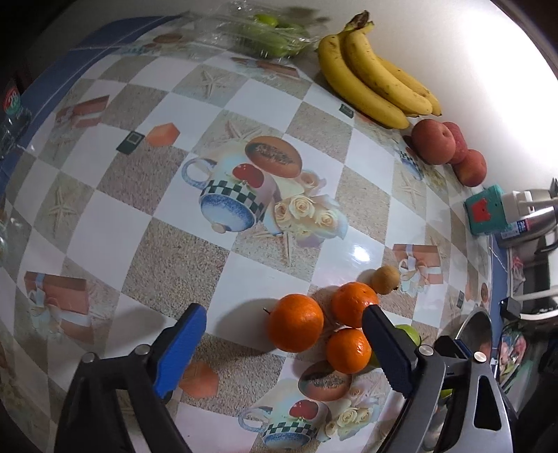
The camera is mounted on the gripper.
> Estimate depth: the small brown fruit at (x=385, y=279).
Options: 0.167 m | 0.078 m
0.167 m
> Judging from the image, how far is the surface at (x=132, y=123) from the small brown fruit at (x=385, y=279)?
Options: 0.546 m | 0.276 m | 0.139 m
0.276 m
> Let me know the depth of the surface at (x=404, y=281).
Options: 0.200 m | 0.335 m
0.200 m
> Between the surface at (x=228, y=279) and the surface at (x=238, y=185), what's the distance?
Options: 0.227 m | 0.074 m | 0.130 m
0.074 m
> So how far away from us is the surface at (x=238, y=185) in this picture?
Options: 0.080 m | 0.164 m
0.164 m
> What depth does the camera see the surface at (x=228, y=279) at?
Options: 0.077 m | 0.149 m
0.149 m
